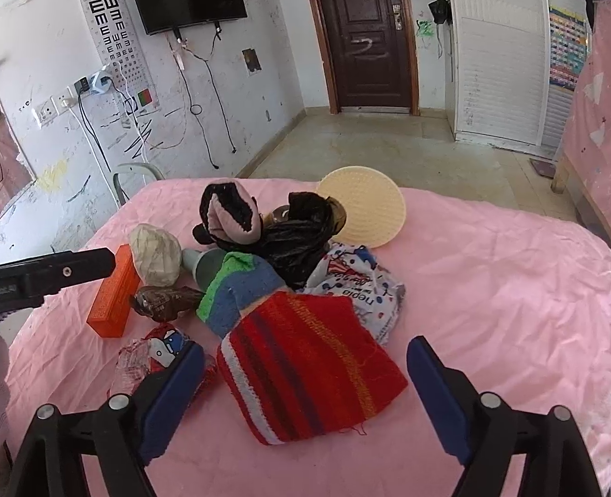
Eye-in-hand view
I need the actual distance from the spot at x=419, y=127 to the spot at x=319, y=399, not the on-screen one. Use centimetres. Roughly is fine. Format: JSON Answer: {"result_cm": 256}
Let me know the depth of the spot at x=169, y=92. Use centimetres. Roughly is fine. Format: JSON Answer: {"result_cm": 116}
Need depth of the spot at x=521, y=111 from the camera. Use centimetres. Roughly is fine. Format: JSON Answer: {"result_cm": 155}
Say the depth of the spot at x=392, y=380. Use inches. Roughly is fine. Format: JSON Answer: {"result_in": 5}
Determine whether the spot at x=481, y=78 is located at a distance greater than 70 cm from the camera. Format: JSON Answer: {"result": true}
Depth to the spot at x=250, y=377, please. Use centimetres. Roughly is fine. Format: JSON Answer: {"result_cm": 12}
